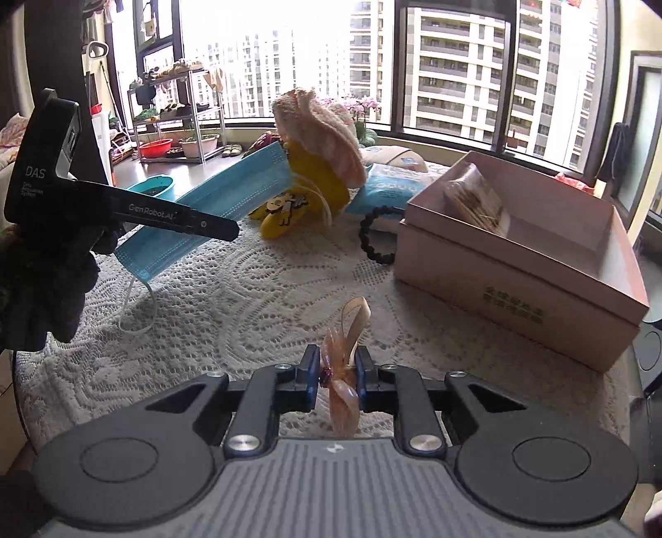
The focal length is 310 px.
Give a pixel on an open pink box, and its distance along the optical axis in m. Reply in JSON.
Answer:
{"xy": [521, 253], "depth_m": 0.167}

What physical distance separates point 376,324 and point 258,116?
2.512 meters

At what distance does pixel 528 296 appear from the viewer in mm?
175

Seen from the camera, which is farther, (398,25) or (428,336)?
(398,25)

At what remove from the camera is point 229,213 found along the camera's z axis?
0.778 feet

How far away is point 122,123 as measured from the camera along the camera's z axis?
2.547 metres

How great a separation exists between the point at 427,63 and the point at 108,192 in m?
2.019

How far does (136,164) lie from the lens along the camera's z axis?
2.398 metres

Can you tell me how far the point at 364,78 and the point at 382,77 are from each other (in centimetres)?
13.0

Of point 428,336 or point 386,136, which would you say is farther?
point 386,136

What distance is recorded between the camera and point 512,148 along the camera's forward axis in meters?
1.614

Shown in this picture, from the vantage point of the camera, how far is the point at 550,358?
0.175 meters

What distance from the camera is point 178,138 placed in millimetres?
2370

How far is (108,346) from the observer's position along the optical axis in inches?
7.42

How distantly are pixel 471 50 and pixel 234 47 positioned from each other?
5.790 feet

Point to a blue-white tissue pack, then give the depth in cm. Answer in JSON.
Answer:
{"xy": [393, 182], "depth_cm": 28.6}

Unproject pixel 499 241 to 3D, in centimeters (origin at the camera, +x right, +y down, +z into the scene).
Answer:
(10.4, -2.3, 17.4)

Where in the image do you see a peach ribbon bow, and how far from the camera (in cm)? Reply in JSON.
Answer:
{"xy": [344, 364], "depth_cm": 13.1}

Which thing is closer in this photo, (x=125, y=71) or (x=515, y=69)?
(x=515, y=69)

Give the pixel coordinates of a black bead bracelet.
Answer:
(372, 236)

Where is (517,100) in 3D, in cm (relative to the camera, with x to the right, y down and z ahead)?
(112.2, -109.0, 140.9)
